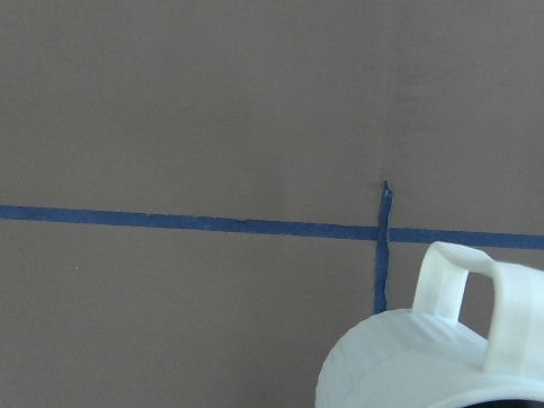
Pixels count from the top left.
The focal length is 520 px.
What distance is there between the spot at (373, 41) and the spot at (103, 114)? [cm]

About 19.8 centimeters.

The spot at (373, 41) — depth? [cm]

About 36.8 centimeters.

Guess how far the spot at (88, 268) is from the lens. [cm]

About 38.0 centimeters.

farther from camera: the spot at (434, 320) or the spot at (464, 216)?

The spot at (464, 216).

What is the Euclidean distance between the spot at (471, 86) and the spot at (480, 45)? [cm]

About 2.9 centimeters.

How far are the spot at (464, 216) and the spot at (88, 268) from each other? [cm]

About 27.0 centimeters.

